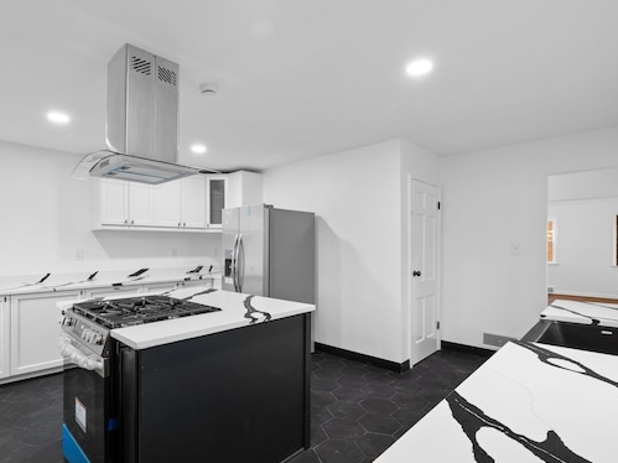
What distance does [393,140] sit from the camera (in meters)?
3.61

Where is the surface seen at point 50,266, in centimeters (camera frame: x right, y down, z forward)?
(-286, 39, 371)

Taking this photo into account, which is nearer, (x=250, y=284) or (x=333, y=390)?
(x=333, y=390)

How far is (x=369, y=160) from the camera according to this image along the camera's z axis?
3.80 meters

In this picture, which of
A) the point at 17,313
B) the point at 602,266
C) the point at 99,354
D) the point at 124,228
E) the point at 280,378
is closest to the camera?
the point at 99,354

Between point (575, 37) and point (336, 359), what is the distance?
10.8 ft

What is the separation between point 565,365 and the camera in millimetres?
1151

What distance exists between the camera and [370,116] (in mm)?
3007

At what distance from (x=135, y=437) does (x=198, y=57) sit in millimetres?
1977

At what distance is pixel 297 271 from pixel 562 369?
9.84 ft

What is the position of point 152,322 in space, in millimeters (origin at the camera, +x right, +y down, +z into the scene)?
(-770, 448, 1679)

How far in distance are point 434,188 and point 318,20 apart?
2.82 m

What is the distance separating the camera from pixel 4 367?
2.94 m

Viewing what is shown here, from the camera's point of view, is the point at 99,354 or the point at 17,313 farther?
the point at 17,313

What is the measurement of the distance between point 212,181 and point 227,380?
361 centimetres

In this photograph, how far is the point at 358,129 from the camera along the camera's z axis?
3.31m

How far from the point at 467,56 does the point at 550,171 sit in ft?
7.13

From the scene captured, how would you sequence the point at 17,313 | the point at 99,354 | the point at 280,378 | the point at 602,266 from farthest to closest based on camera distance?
the point at 602,266 → the point at 17,313 → the point at 280,378 → the point at 99,354

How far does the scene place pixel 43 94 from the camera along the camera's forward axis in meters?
2.42

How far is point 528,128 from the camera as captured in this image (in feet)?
10.9

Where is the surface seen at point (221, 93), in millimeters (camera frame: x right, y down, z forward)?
(-636, -986, 2509)

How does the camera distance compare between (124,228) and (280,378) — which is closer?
(280,378)

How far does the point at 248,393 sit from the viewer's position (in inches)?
72.3
